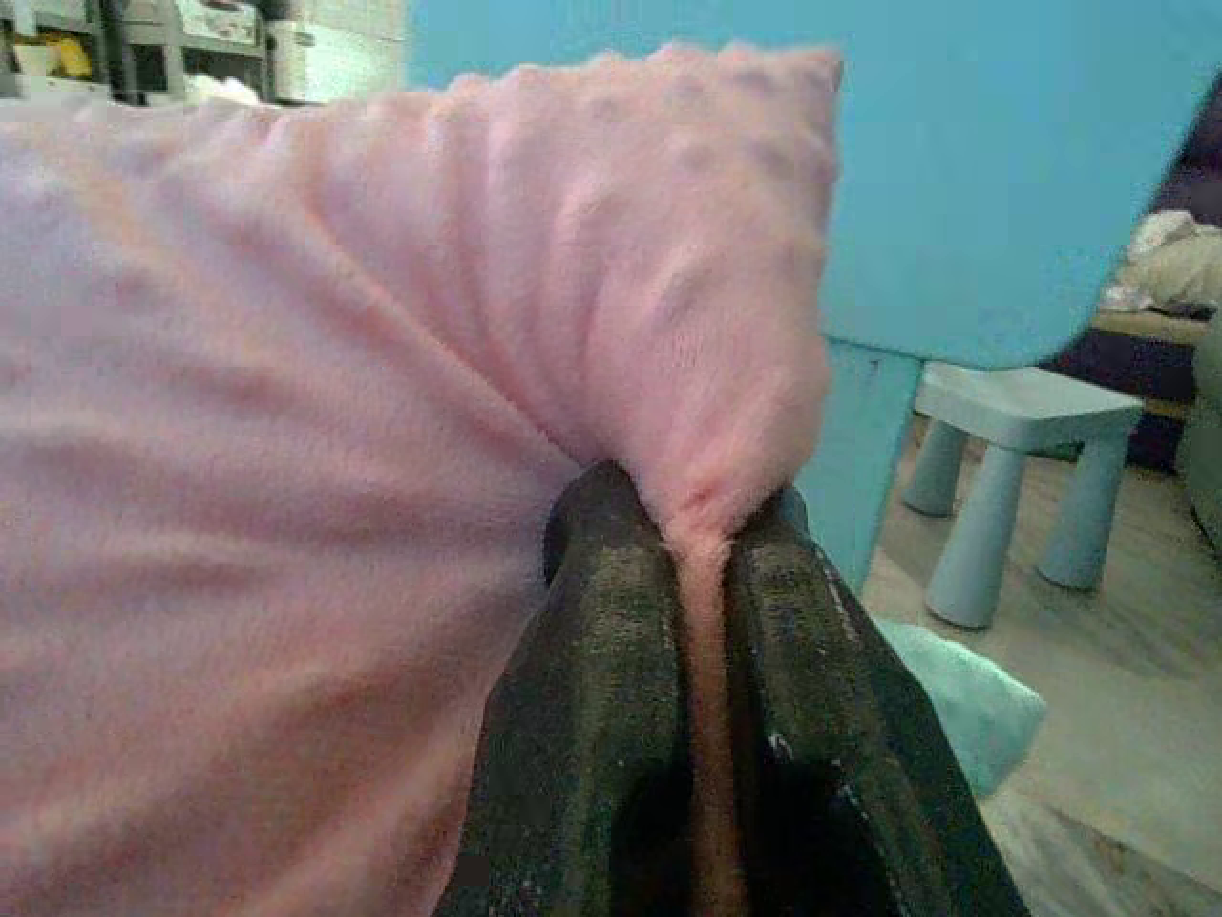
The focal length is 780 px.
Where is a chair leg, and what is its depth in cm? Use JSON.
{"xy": [965, 587], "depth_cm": 100.8}
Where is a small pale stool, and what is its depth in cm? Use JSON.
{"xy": [1024, 411], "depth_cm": 95.1}
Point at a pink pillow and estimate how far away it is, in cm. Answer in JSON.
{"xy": [319, 348], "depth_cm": 10.7}
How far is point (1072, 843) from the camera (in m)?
0.716
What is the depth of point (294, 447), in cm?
9.8
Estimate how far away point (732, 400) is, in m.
0.083
